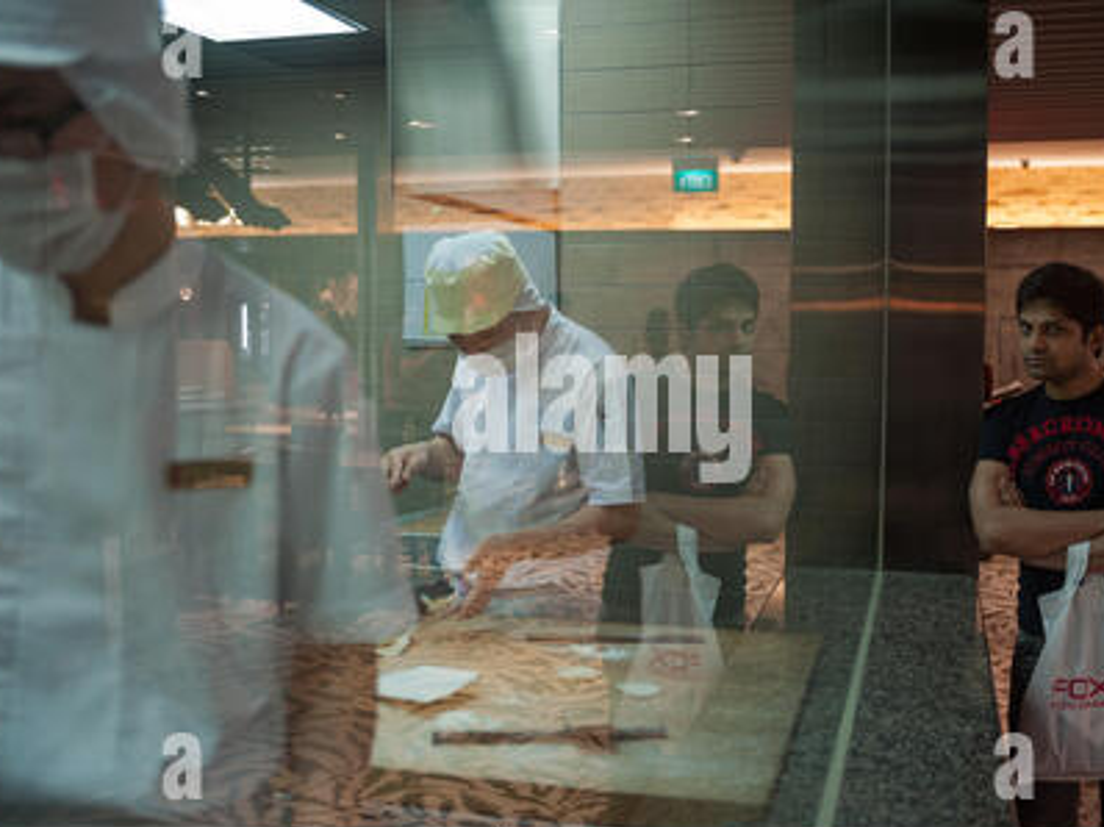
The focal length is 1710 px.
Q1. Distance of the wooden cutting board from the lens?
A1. Approximately 10.2 feet.

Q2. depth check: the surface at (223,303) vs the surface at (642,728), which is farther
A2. The surface at (642,728).

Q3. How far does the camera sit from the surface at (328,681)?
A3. Approximately 9.2 feet.

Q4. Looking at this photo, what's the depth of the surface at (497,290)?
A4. Approximately 9.3 feet.

